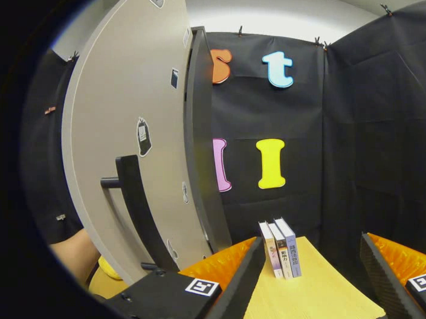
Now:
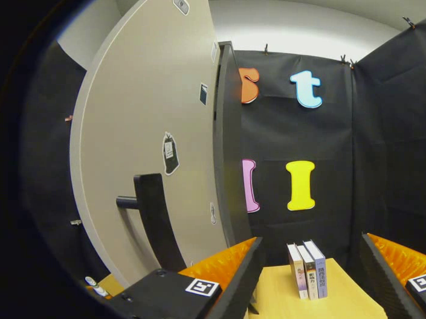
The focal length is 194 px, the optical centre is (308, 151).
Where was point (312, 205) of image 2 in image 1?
[283, 183]
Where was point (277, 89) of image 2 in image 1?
[249, 69]
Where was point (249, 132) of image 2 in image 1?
[220, 112]
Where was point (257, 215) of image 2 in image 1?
[228, 195]
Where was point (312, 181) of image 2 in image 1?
[282, 159]
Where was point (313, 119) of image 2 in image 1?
[283, 99]
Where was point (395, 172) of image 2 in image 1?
[363, 152]
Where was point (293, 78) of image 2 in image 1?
[265, 58]
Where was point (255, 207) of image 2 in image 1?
[227, 186]
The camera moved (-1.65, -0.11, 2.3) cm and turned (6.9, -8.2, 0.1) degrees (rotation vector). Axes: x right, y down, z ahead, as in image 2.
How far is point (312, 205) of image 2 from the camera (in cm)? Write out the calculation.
Same point in image 1: (283, 183)
Lens distortion: too large to triangulate
Depth: about 113.6 cm
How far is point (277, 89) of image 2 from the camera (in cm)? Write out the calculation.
Same point in image 1: (249, 69)
Lens distortion: too large to triangulate
Depth: about 111.7 cm
